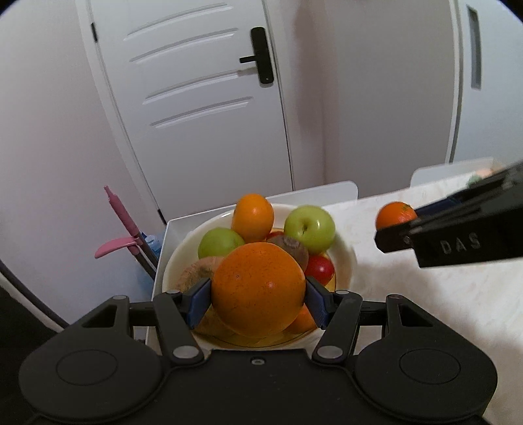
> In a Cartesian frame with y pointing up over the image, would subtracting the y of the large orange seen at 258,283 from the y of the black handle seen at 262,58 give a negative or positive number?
positive
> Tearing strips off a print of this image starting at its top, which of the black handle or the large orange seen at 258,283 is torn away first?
the black handle
